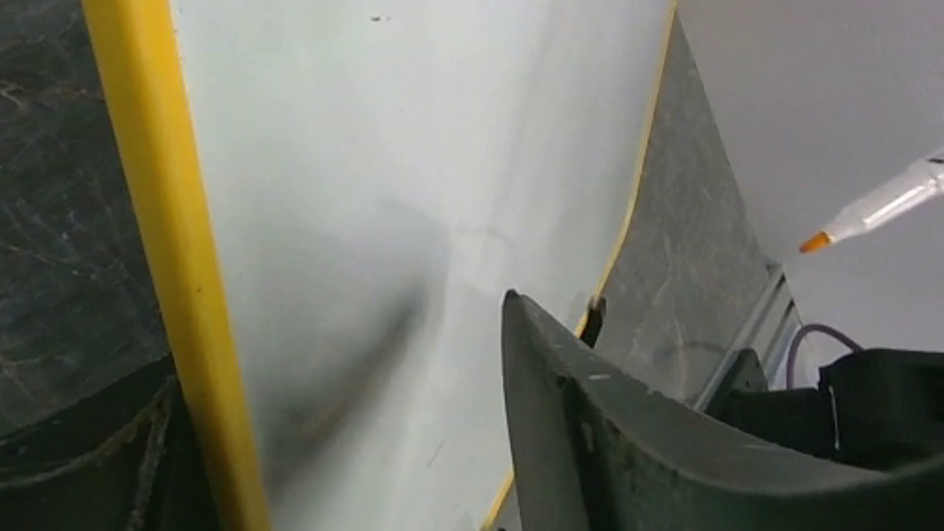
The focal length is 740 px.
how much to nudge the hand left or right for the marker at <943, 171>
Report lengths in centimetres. Approximately 14.1 cm right.
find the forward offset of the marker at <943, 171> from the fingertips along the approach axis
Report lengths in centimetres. About 4.4 cm.
